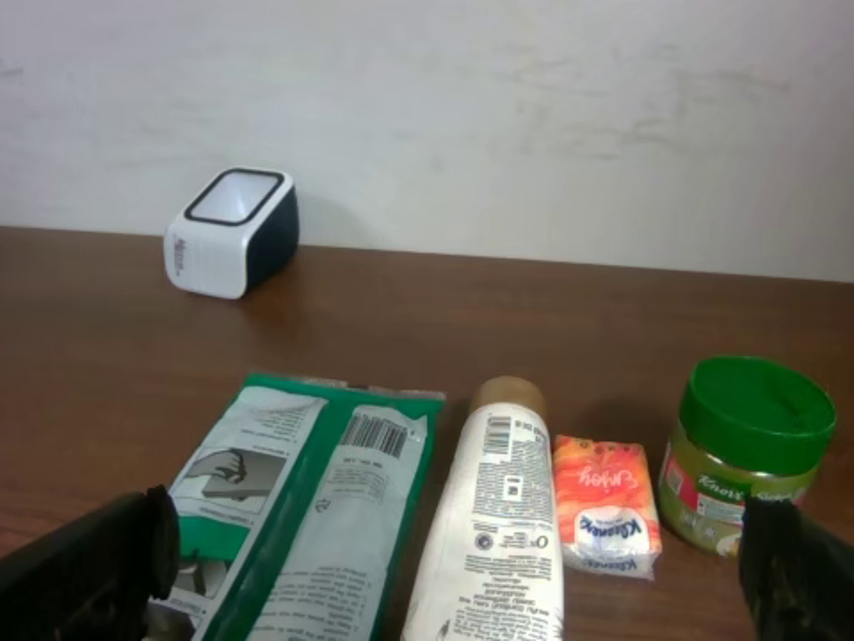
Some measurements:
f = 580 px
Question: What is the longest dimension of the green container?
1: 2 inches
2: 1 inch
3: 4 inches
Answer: 3

